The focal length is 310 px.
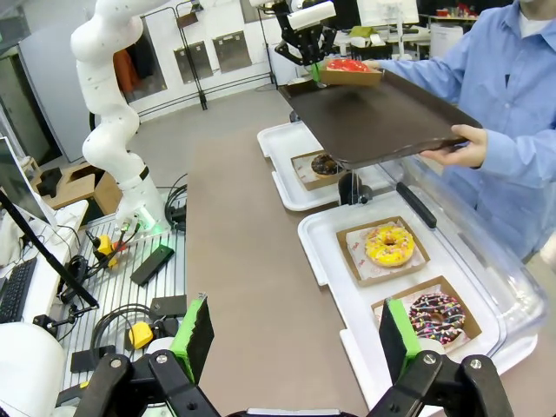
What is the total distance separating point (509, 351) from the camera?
36.7 cm

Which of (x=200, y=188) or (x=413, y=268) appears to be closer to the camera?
(x=413, y=268)

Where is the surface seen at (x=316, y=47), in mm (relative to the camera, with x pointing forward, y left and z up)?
(527, -71, 315)

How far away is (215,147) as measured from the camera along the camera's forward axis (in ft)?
3.533

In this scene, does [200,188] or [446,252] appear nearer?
[446,252]

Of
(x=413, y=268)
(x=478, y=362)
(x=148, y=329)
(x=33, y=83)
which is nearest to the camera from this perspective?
(x=478, y=362)

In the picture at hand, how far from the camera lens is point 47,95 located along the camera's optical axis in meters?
3.139

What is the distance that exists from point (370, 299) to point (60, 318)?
2.955ft

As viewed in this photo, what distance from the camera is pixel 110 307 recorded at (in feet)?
2.611

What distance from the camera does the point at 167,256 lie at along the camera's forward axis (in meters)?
0.899

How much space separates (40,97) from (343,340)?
15.046 ft

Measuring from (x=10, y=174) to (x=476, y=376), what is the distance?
45.36 inches

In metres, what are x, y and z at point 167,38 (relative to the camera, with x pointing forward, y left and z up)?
(3.444, 1.436, 2.295)

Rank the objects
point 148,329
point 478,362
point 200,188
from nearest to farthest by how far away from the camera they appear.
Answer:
point 478,362
point 148,329
point 200,188

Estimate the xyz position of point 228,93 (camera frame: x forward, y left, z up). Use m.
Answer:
(4.084, 0.694, 1.696)

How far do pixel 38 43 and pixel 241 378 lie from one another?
445.8cm

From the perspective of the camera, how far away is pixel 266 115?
3277 mm

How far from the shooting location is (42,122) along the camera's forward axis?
3814 mm

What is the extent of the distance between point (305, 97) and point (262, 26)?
3664mm

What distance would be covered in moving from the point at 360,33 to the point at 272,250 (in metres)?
2.812

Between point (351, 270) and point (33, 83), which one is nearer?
point (351, 270)

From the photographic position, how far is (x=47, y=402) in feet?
0.839

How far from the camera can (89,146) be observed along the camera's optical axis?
78.9 centimetres
